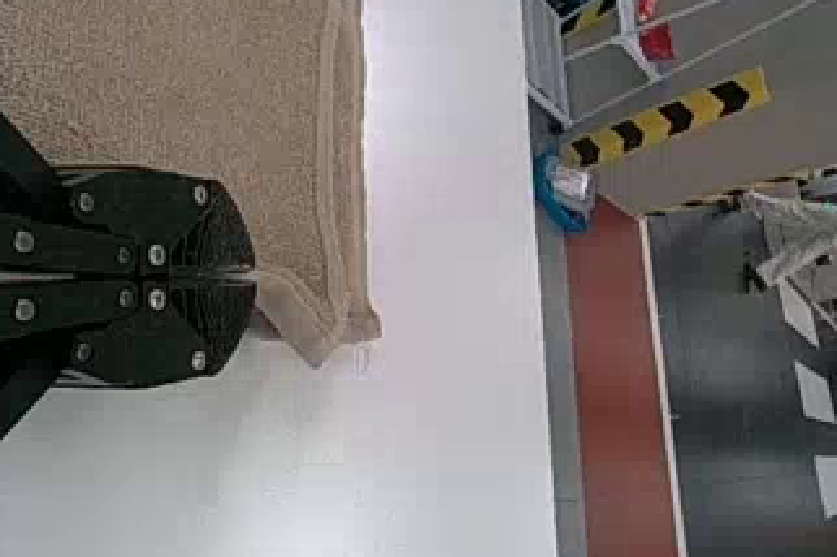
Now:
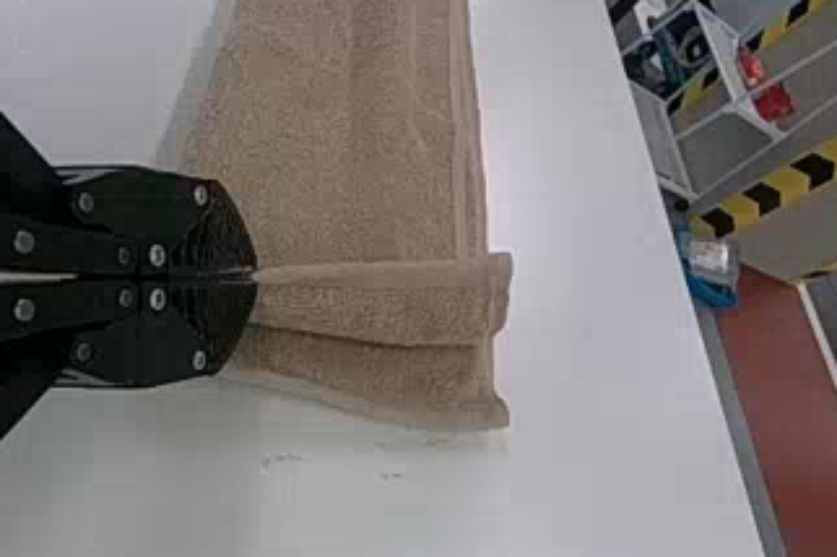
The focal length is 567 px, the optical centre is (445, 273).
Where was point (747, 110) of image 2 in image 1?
[632, 46]
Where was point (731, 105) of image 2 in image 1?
[620, 37]
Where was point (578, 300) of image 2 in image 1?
[424, 210]
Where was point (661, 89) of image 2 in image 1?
[560, 5]
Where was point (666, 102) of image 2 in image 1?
[562, 20]
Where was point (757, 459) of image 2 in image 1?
[574, 369]
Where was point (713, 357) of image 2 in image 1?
[555, 276]
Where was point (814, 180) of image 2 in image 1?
[674, 127]
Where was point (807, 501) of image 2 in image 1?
[606, 406]
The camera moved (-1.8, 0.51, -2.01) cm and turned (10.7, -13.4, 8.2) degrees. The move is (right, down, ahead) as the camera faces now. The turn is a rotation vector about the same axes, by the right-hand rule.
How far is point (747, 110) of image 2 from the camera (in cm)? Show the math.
Match in image 1: (632, 46)
Lens distortion: small
With the camera's turn undone = (632, 46) rotated by (-10.7, 13.4, -8.2) degrees = (747, 111)
Disparity in y = 111 - 110 = 1 px, too small to triangulate
Estimated depth ≈ 187.8 cm
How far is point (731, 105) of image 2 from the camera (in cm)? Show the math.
Match in image 1: (620, 37)
Lens distortion: small
With the camera's turn undone = (620, 37) rotated by (-10.7, 13.4, -8.2) degrees = (731, 105)
Disparity in x = 731 - 731 = 0 px, too small to triangulate
Estimated depth ≈ 185.7 cm
